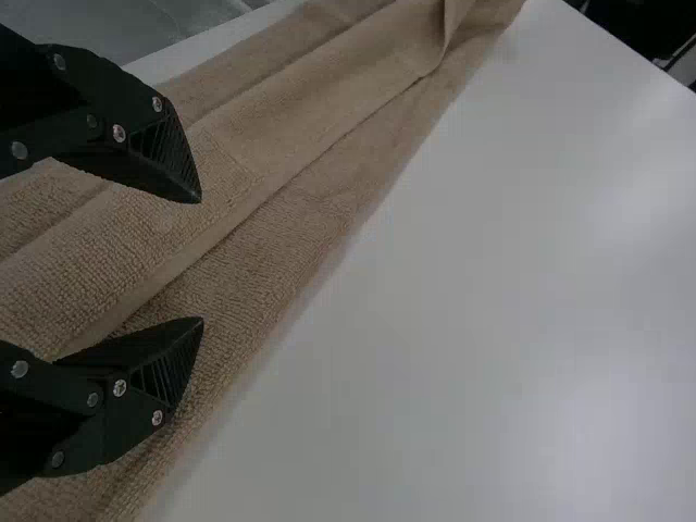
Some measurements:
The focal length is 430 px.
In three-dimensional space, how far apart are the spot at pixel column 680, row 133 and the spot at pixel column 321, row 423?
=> 576 mm.
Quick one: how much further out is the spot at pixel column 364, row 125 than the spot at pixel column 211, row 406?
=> 126 mm.
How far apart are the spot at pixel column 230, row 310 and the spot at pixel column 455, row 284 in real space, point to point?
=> 146 mm.
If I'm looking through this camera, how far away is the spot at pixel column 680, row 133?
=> 525 mm.
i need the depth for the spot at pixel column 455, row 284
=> 285 mm.
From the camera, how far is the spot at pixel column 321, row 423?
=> 212 mm.
